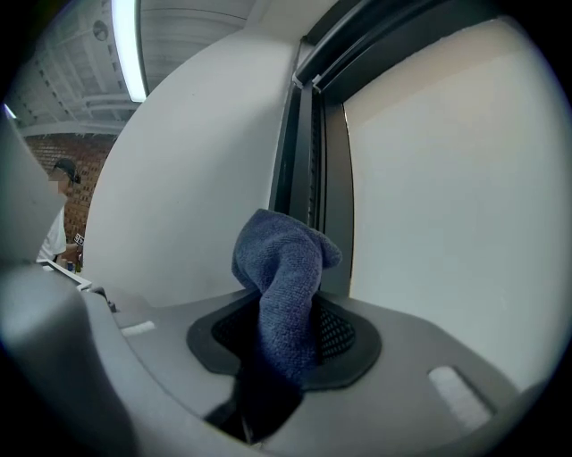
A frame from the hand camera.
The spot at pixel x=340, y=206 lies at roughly 16.2 centimeters from the camera.
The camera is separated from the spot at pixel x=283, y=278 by 8.4 centimeters.
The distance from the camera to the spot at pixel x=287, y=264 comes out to 8.8 centimeters.
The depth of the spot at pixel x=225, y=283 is 17.3 centimeters.
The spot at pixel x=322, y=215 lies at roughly 14.8 centimeters from the camera.
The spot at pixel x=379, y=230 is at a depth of 13.8 centimeters.
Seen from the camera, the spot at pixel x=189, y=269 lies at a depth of 15.3 centimeters.
